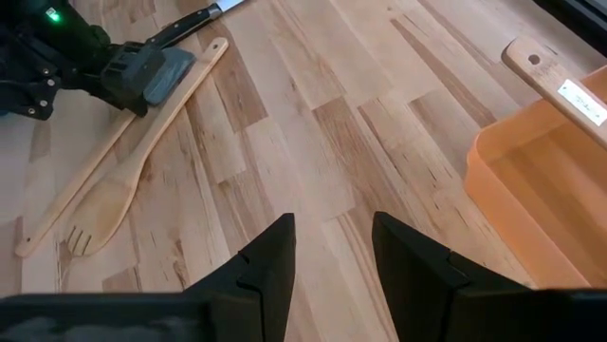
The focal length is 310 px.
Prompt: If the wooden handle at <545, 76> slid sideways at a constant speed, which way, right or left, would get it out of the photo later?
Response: left

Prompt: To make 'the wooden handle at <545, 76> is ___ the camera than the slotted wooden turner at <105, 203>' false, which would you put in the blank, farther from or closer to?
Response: farther from

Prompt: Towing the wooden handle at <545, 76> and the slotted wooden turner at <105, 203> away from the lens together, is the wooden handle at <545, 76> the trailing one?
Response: yes

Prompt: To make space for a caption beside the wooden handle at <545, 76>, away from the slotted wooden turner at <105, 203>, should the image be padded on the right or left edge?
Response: right

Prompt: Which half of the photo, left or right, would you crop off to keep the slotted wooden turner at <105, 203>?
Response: right

